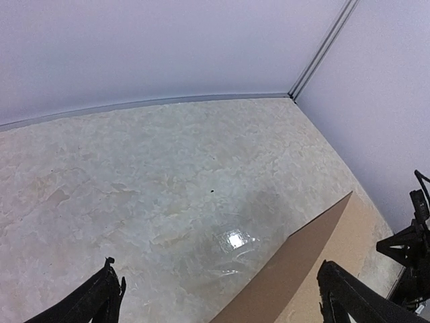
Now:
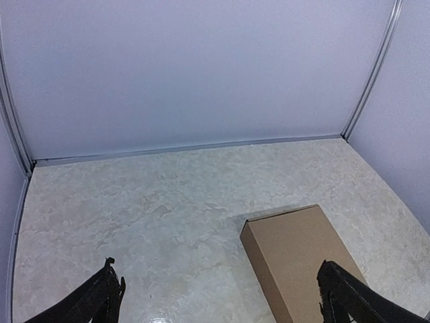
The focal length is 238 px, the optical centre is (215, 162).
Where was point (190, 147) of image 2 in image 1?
[102, 108]
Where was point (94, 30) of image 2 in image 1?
out of view
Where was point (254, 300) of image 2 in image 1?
[172, 313]
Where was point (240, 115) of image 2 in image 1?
[163, 67]
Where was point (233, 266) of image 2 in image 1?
[144, 269]
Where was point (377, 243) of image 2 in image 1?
hidden
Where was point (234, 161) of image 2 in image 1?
[152, 125]
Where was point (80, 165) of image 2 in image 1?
out of view
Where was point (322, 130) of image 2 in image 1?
[266, 88]
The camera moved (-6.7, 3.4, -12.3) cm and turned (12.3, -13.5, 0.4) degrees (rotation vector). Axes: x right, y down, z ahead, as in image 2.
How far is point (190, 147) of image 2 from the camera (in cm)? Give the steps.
Same point in image 1: (102, 108)
Lens distortion: too large to triangulate
Estimated depth ≈ 69.7 cm
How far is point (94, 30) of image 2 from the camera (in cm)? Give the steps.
Same point in image 1: out of view, so can't triangulate
Estimated depth ≈ 40.8 cm
